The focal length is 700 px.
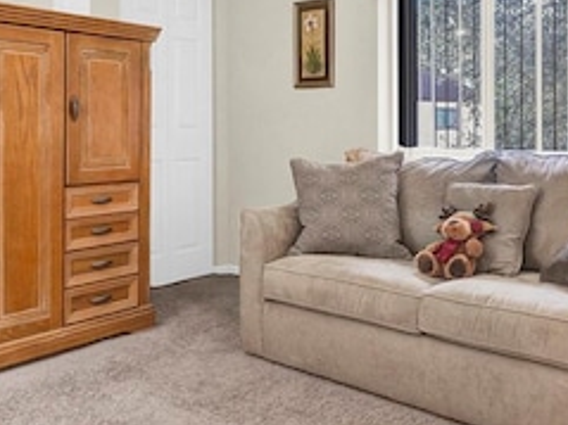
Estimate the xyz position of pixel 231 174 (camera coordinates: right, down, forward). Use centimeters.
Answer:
(-35, -28, 486)

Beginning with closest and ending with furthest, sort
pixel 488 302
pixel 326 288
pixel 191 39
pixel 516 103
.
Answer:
pixel 488 302, pixel 326 288, pixel 516 103, pixel 191 39

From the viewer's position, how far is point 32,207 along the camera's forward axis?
10.1ft

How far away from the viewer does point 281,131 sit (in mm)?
4499

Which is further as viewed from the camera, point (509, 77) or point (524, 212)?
point (509, 77)

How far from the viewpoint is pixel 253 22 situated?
180 inches

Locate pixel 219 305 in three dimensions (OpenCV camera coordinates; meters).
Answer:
(-0.35, 0.50, 4.03)

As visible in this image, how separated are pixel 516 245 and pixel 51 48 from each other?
2.14 metres

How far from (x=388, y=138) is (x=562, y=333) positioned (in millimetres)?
2037

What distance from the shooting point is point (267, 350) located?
3073 millimetres

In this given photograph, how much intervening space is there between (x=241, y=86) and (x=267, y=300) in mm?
2081

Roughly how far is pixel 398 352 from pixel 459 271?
1.23 feet

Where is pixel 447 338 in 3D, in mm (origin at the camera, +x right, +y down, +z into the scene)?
(568, 424, 2426)

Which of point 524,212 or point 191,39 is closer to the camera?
point 524,212

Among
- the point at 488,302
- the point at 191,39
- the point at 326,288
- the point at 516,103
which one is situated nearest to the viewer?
the point at 488,302

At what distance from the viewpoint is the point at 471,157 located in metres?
3.27

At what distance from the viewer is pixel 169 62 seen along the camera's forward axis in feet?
14.7

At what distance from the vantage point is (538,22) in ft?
11.0

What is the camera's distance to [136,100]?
3422 mm

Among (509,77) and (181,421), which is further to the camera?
(509,77)

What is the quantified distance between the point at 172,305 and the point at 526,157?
2131 millimetres

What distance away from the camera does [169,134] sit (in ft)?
14.9

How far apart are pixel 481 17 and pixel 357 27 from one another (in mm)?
767
